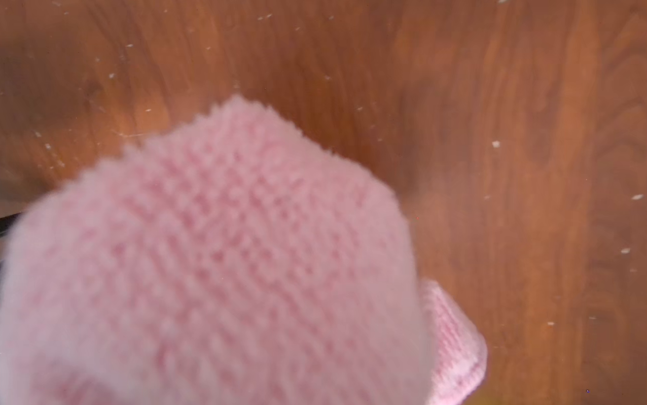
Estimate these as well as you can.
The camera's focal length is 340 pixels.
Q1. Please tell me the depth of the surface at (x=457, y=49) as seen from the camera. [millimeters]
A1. 151

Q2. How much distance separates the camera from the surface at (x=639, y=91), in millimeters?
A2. 160

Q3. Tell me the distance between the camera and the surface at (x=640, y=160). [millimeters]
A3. 174

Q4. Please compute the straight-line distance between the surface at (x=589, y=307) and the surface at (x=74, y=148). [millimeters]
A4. 294

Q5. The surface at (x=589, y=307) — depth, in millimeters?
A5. 210

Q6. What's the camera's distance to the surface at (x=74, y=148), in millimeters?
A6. 170

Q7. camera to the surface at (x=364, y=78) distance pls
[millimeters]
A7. 156

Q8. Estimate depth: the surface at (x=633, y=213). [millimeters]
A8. 185

